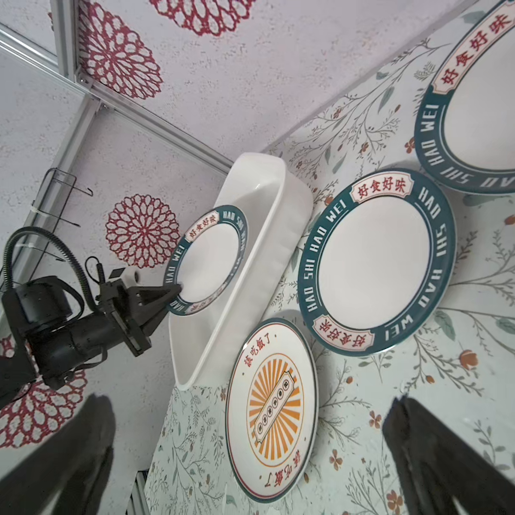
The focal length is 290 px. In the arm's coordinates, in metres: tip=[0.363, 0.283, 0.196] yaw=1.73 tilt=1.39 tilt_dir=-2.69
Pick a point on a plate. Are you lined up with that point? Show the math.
Plate: at (378, 252)
Where the gripper would land, going straight down: (508, 466)
Error right in the image: about -0.021 m
Error up in the image: about 0.168 m
Image right, in the arm's axes = (cos(yaw), sin(yaw)) = (cos(1.73), sin(1.73)) = (-0.159, 0.987)
Image up, in the arm's axes = (-sin(yaw), cos(yaw)) = (-0.987, -0.159)
Move = error right * image right + error up * image up = -0.021 * (-0.159, 0.987) + 0.168 * (-0.987, -0.159) = (-0.162, -0.047) m
Goal = tip + move = (0.363, 0.283) + (-0.162, -0.047) = (0.201, 0.236) m
Length of the move = sqrt((-0.162)^2 + (-0.047)^2) = 0.169 m
Lined up (within 0.02 m)? 0.169 >= 0.02, so no
